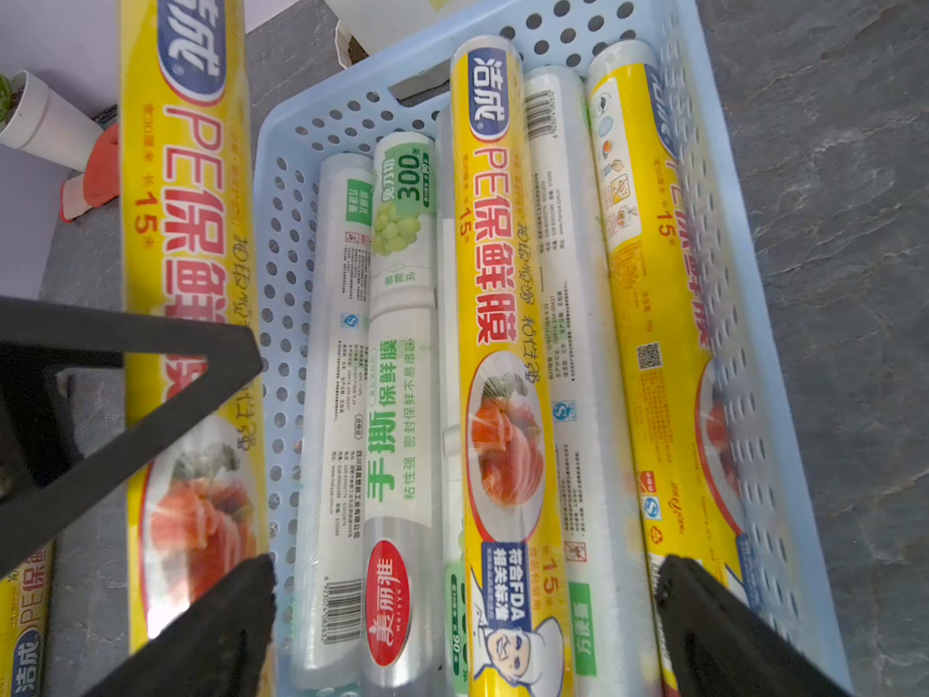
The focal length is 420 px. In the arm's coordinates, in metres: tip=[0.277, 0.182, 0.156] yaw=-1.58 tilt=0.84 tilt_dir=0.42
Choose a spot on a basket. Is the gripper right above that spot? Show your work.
Basket: at (561, 21)
Where the gripper would land: (542, 547)
Gap right in the image ≈ 0.020 m
Gap up in the image ≈ 0.239 m
Image right, in the arm's axes = (cos(yaw), sin(yaw)) = (cos(-1.58), sin(-1.58)) = (-0.009, -1.000)
Image up, in the arm's axes = (-sin(yaw), cos(yaw)) = (1.000, -0.009)
Move = gap right × image right + gap up × image up = 0.020 × (-0.009, -1.000) + 0.239 × (1.000, -0.009) = (0.239, -0.022) m
Target = tip + move = (0.277, 0.182) + (0.239, -0.022) = (0.516, 0.160) m
Distance to move = √(0.239² + (-0.022)²) = 0.240 m
Lined up (within 0.02 m)? 0.240 ≥ 0.02, so no
